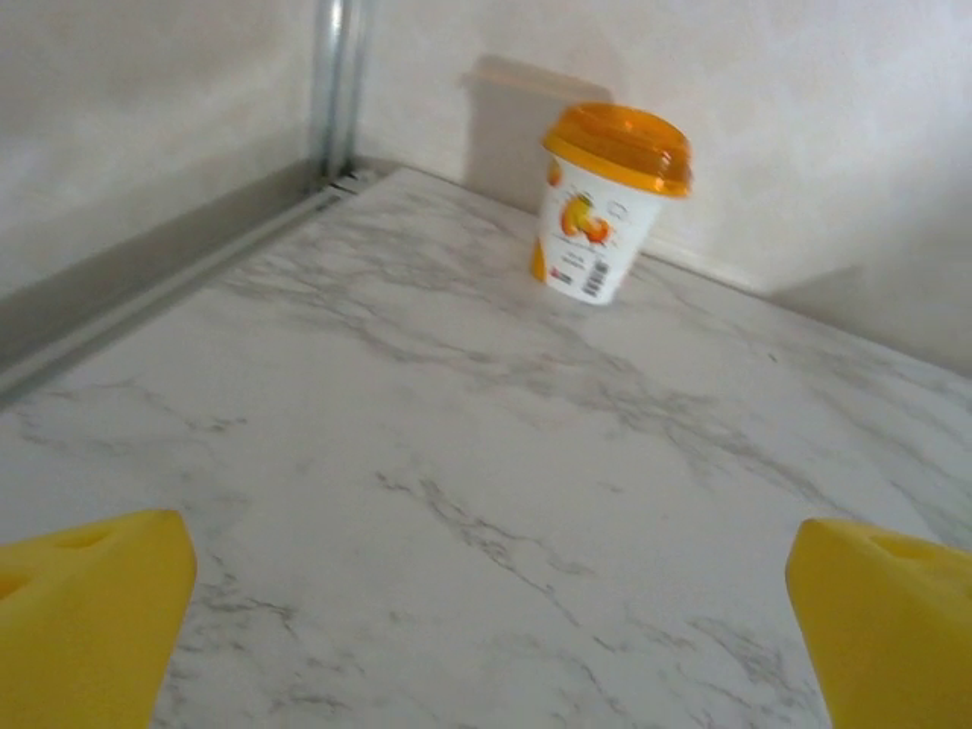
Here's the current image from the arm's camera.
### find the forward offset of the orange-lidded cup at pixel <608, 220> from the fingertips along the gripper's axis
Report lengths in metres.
Around 0.297 metres to go.

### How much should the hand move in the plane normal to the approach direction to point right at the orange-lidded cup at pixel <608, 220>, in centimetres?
It's 7.1 centimetres to the right and 3.3 centimetres down in the gripper's frame.

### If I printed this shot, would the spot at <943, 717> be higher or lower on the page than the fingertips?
In the shot, the spot at <943, 717> appears lower than the fingertips.

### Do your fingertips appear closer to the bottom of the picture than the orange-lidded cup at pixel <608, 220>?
Yes.

